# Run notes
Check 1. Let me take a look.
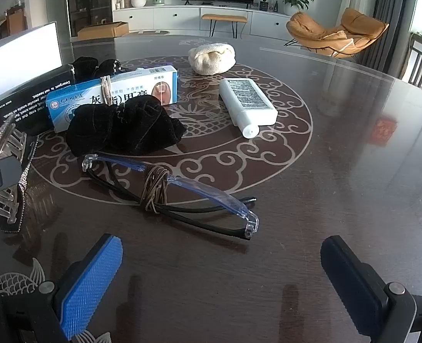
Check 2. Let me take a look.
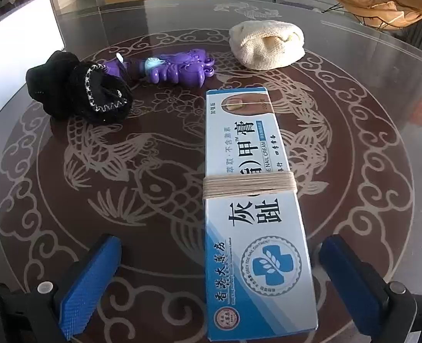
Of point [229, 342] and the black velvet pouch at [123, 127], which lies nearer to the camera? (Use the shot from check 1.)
Point [229, 342] is nearer the lens.
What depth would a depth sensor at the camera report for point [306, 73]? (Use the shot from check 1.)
About 13.8 in from the camera.
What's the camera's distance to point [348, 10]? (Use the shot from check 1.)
Looks like 64.1 in.
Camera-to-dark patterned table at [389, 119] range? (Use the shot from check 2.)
6.1 in from the camera.
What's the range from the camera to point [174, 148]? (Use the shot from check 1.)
Around 7.4 in.
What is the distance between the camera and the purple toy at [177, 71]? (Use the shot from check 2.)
6.5 in from the camera.
